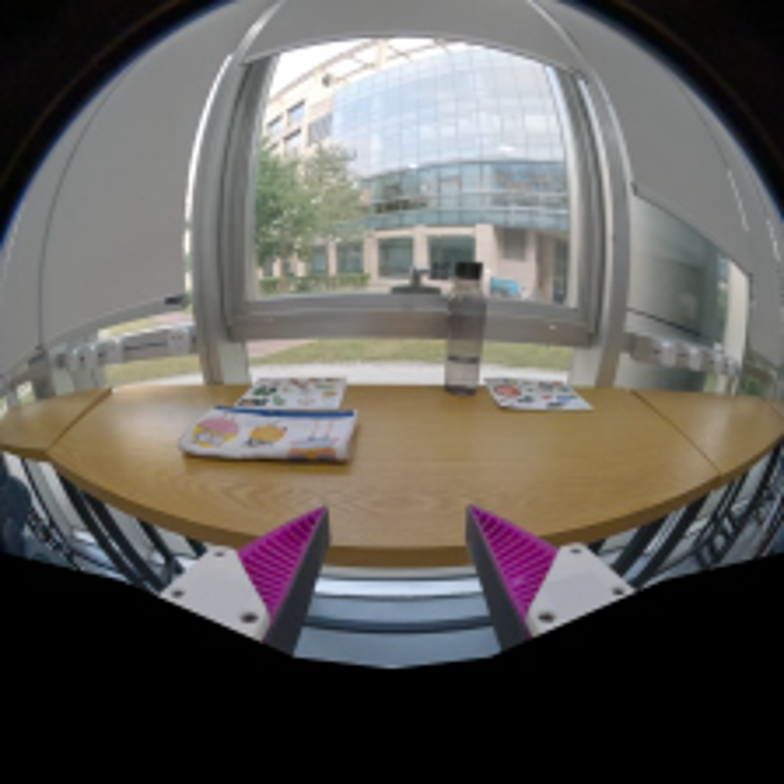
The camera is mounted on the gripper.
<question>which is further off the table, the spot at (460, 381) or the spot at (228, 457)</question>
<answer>spot at (460, 381)</answer>
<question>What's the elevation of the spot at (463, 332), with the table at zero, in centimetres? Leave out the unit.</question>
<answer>12.4</answer>
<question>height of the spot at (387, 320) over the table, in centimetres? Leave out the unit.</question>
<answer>12.1</answer>
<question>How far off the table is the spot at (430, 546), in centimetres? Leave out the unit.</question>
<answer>0.0</answer>
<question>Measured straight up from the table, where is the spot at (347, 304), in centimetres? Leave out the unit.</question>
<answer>15.4</answer>
